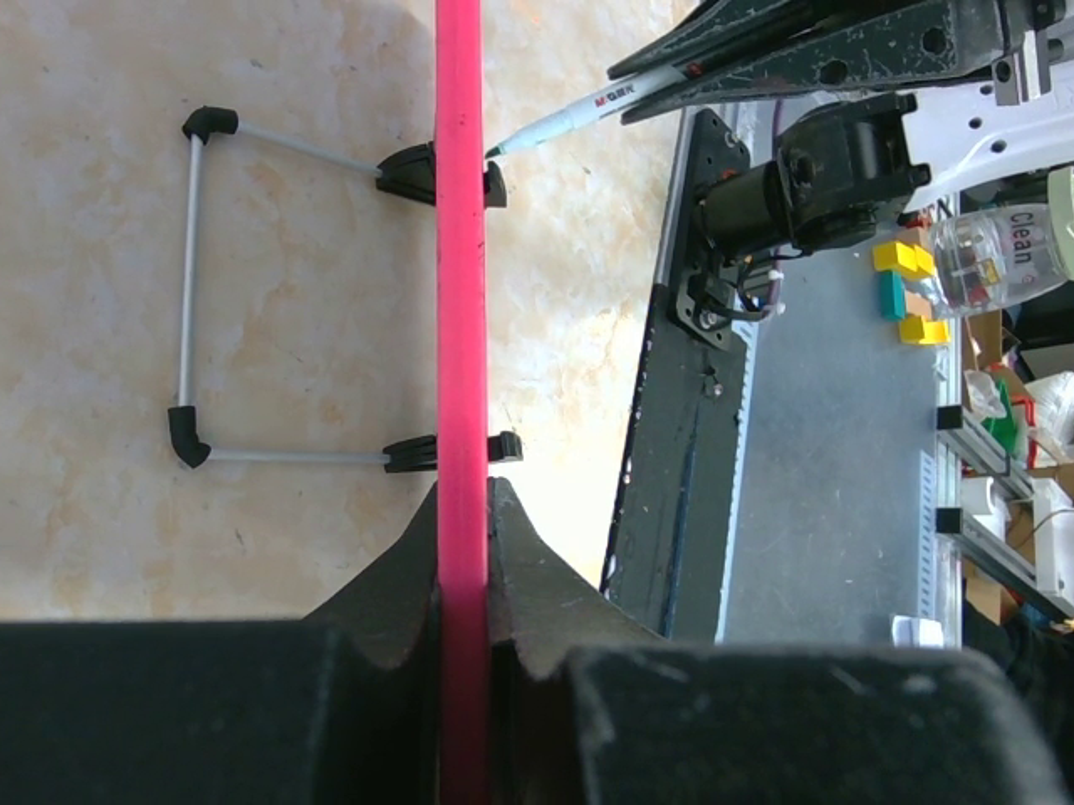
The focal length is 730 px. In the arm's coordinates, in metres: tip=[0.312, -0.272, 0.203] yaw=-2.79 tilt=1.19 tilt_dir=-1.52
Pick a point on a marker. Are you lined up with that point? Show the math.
Marker: at (643, 84)
Spot straight below the gripper: (195, 528)
Offset right in the image ≈ 0.102 m
Offset up in the image ≈ 0.160 m
Image right, in the arm's axes = (cos(yaw), sin(yaw)) = (cos(-2.79), sin(-2.79)) = (-0.939, -0.344)
Image up, in the arm's axes = (-sin(yaw), cos(yaw)) = (0.344, -0.939)
Move = offset right * image right + offset up * image up = 0.102 * (-0.939, -0.344) + 0.160 * (0.344, -0.939) = (-0.041, -0.185) m
Target = tip + move = (0.312, -0.272) + (-0.041, -0.185) = (0.271, -0.457) m
Length of the move = sqrt((-0.041)^2 + (-0.185)^2) = 0.189 m
Lined up (within 0.02 m)? 0.189 >= 0.02, so no
